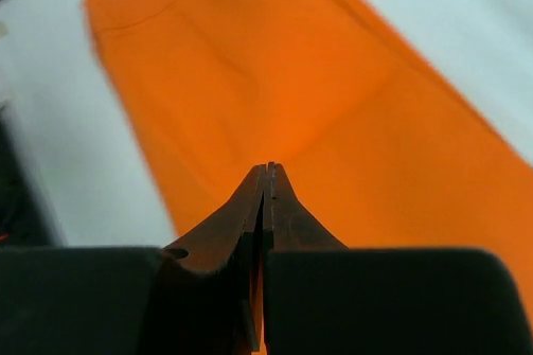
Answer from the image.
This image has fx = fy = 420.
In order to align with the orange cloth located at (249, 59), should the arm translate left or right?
Left, I think.

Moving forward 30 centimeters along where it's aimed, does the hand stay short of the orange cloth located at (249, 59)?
No

